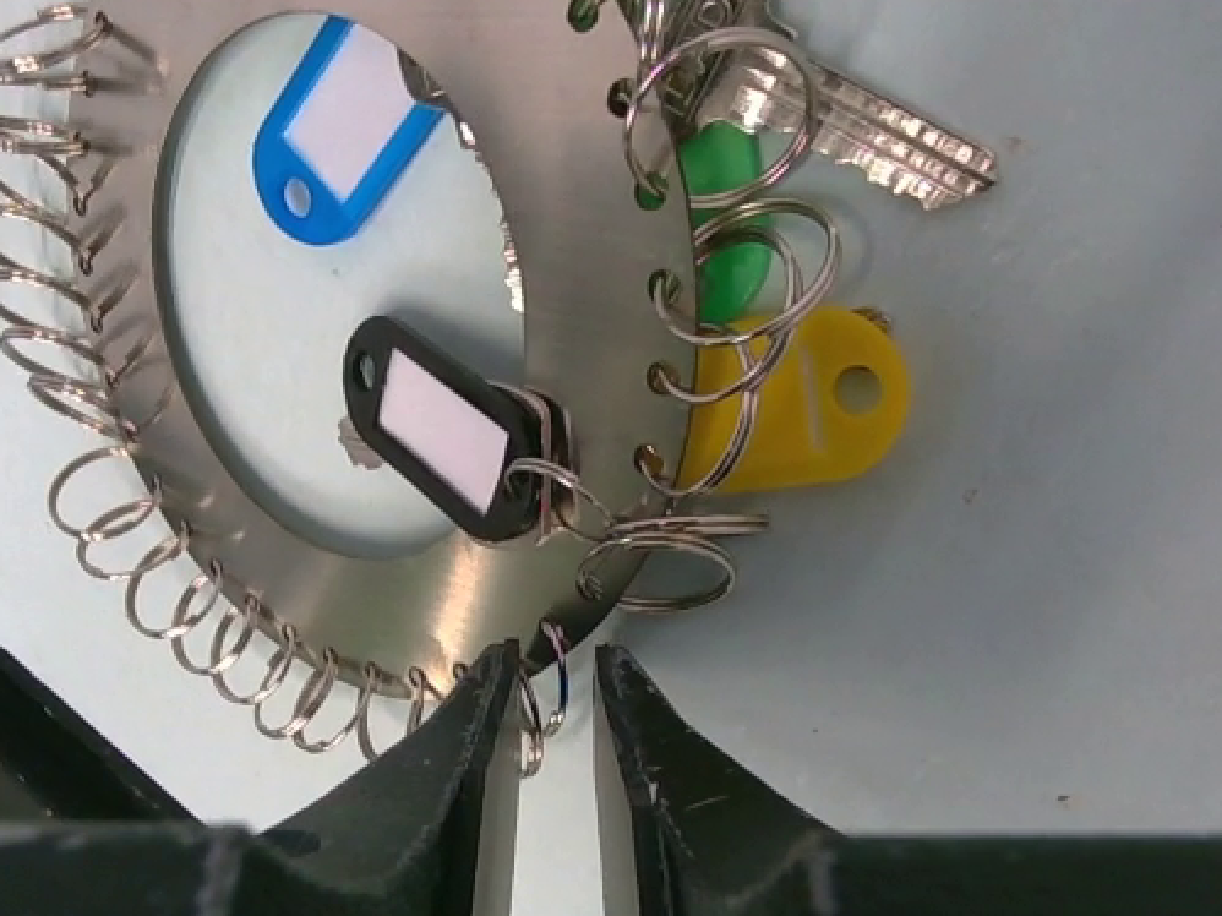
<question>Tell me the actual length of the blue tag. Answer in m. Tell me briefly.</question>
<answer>Roughly 0.035 m at its longest.</answer>
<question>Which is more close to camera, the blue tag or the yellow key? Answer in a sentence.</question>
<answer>The closer one is the yellow key.</answer>
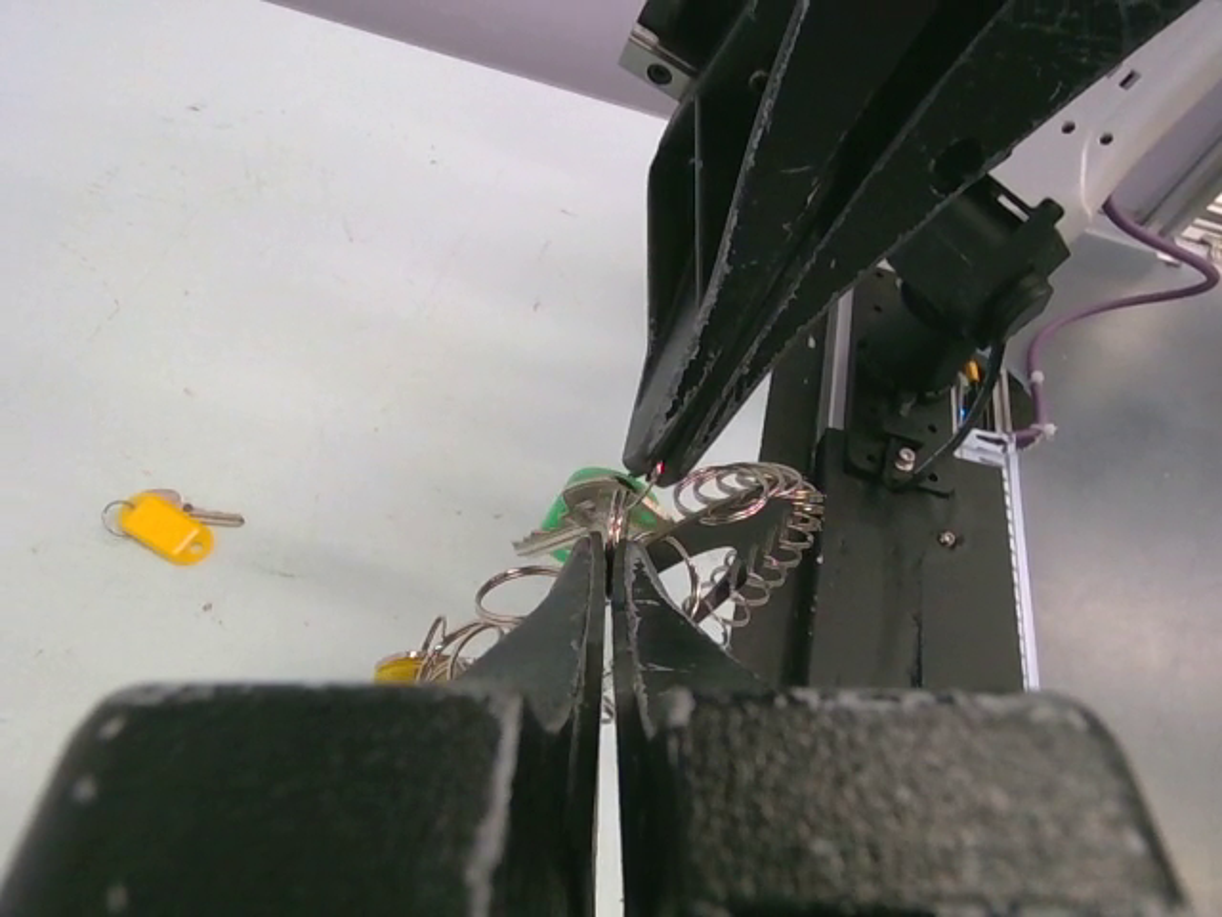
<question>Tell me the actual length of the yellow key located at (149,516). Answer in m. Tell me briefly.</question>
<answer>Roughly 0.045 m at its longest.</answer>
